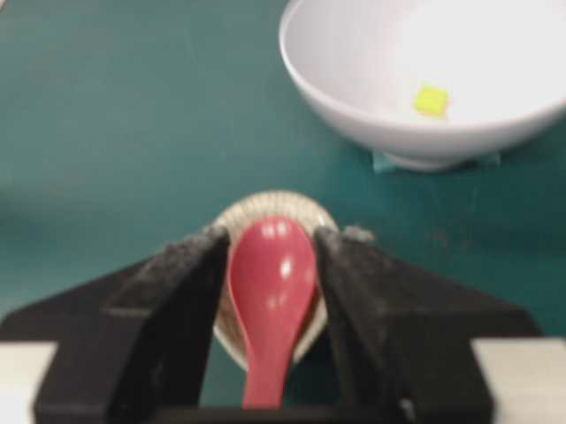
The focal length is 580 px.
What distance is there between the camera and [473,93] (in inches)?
12.67

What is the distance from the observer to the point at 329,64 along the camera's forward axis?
12.55 inches

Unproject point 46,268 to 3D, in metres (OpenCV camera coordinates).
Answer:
(-0.119, 0.024, 0.293)

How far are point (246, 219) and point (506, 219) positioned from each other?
123 mm

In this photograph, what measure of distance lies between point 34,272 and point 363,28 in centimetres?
22.6

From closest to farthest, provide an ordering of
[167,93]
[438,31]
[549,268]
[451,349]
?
[451,349] → [549,268] → [438,31] → [167,93]

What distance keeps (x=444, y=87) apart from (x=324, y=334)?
6.58 inches

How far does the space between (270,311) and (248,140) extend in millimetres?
134

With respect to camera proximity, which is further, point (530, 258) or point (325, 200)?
point (325, 200)

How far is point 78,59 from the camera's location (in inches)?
16.57

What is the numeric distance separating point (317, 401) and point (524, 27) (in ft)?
0.74

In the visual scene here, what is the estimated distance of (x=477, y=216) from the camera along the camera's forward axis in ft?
0.91

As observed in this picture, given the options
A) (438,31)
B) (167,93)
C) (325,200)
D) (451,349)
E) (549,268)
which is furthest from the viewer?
(167,93)

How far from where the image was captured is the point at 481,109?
0.31m

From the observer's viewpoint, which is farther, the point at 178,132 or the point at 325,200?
the point at 178,132

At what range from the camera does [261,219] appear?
0.26m

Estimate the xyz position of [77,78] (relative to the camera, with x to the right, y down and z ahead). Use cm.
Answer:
(-14.3, -10.0, 40.5)

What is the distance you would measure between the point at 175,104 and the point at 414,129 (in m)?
0.18

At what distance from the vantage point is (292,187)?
30.6 cm

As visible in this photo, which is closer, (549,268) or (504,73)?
(549,268)

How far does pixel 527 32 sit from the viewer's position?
12.11 inches

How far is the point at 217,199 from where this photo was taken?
0.31m

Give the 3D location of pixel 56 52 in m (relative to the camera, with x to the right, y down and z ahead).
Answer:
(-0.168, -0.126, 0.432)
